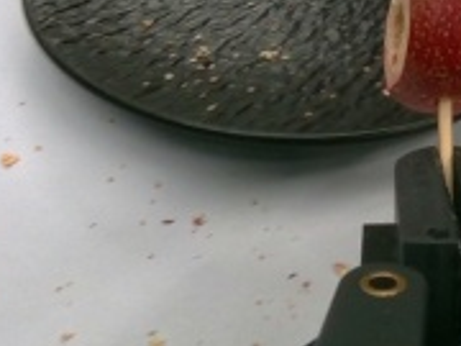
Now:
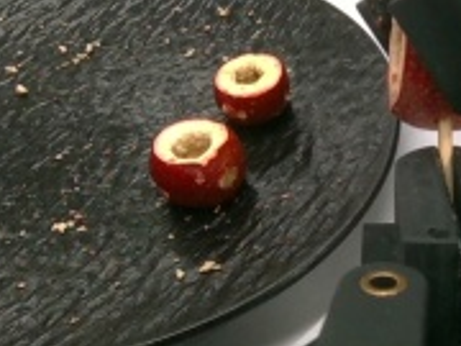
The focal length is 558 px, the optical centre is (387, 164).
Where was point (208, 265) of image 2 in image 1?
hidden
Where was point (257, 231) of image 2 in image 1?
hidden
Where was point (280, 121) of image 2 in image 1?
out of view
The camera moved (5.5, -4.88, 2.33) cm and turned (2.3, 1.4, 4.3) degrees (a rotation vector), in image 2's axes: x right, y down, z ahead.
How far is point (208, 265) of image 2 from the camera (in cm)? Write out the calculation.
Match in image 1: hidden, so can't triangulate
Depth ~ 16.7 cm
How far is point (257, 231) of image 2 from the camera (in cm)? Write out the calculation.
Match in image 1: hidden, so can't triangulate
Depth ~ 17.8 cm
